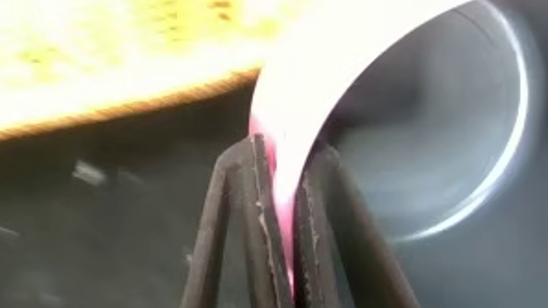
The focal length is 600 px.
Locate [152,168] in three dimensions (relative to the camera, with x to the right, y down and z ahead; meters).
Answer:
(-0.050, 0.006, 0.239)

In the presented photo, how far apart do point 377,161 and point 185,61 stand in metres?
0.064

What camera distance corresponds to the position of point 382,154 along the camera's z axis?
15.7cm

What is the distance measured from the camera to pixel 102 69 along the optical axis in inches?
8.87

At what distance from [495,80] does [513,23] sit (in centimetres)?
1.5

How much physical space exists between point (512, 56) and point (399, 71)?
28 millimetres

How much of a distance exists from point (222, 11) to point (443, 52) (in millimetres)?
115

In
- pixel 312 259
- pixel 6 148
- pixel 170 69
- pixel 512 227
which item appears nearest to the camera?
pixel 312 259

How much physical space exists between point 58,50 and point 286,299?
6.75 inches

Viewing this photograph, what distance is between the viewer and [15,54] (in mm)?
214

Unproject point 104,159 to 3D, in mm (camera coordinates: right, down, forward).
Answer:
(-68, 2, 232)

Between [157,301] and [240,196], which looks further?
[157,301]

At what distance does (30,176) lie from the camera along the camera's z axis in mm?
221

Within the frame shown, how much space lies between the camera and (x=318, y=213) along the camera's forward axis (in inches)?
3.76

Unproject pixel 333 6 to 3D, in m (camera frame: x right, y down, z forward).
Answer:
(0.011, -0.029, 0.120)

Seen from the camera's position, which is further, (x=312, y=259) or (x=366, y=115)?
(x=366, y=115)

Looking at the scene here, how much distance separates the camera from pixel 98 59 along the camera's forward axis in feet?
0.739

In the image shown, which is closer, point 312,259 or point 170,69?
point 312,259

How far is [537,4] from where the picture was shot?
136 millimetres

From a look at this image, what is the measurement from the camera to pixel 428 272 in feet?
0.493

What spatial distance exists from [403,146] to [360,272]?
7.2cm

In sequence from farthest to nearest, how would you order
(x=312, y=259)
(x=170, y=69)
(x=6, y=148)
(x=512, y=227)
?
(x=6, y=148) → (x=170, y=69) → (x=512, y=227) → (x=312, y=259)

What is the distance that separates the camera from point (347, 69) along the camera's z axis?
94mm
